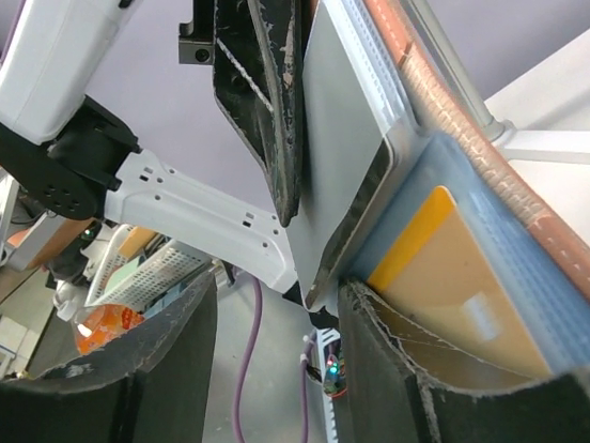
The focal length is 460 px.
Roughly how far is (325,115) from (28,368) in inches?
184.89

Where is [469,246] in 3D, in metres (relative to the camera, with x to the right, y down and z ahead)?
(0.034, 0.005, 0.090)

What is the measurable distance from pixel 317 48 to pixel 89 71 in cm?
25.9

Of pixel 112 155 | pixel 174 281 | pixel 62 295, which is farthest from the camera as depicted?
pixel 62 295

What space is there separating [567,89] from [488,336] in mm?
600

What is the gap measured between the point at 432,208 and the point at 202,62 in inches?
5.16

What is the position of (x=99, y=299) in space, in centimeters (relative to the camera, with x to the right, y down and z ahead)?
(-41.9, 16.6, 97.4)

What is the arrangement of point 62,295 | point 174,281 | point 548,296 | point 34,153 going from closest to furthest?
point 548,296
point 34,153
point 174,281
point 62,295

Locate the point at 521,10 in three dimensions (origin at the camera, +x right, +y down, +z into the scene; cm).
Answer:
(30.8, -28.7, 63.9)

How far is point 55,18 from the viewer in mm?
286

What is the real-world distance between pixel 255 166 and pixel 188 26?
1.882ft

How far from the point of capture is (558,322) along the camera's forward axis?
7.7 centimetres

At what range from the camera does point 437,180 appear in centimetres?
9.3

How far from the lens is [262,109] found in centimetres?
16.4

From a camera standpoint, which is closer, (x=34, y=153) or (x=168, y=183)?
(x=34, y=153)

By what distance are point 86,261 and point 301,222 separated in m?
1.410

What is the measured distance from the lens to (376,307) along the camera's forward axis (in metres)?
0.111

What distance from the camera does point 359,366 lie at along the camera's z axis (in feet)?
0.339

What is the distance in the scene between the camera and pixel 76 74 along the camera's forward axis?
0.321m

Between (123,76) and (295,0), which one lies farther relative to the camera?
(123,76)

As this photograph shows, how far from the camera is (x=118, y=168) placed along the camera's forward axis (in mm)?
420

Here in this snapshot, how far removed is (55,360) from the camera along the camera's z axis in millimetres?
3566

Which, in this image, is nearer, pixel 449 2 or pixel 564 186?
pixel 564 186
